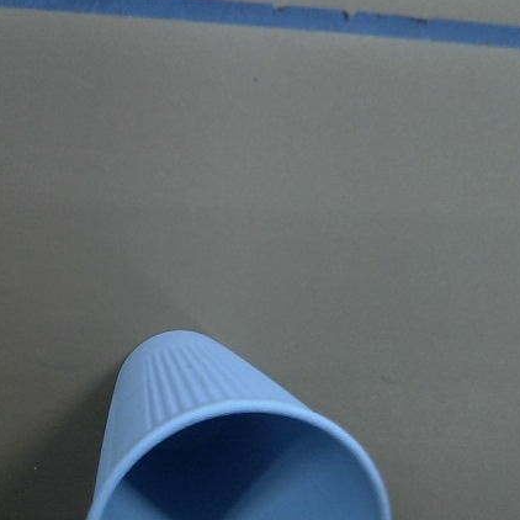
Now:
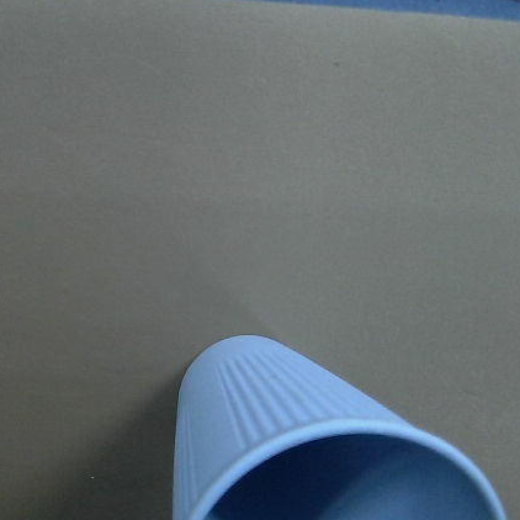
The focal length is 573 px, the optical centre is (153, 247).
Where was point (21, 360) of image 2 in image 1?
out of view
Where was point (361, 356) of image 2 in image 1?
[285, 349]
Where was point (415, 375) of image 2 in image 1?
[335, 365]
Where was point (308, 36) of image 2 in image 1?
[229, 53]
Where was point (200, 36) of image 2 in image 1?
[128, 53]
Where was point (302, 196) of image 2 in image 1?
[226, 201]
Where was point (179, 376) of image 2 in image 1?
[115, 370]
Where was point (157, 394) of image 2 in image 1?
[94, 389]
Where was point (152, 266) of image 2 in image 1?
[87, 268]
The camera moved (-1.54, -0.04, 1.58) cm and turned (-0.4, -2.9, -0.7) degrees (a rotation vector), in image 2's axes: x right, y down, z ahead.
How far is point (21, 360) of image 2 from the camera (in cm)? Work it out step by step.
Match in image 1: out of view, so can't triangulate
Estimated depth ≈ 23.1 cm
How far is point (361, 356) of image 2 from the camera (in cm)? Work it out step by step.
Match in image 1: (285, 349)
Lens distortion: small
With the camera's turn undone = (285, 349) rotated by (0.4, 2.9, 0.7) degrees = (314, 348)
Parallax in x = 314 − 361 = -47 px
Pixels from centre = 314 − 153 = 161 px
Depth = (focal length × move right − pixels from centre × move ahead) / parallax = (573 × (-1.54) − 161 × 1.58) / (-47) = (-882.42 − 254.38) / (-47) = -1136.8 / (-47) = 24.2 cm
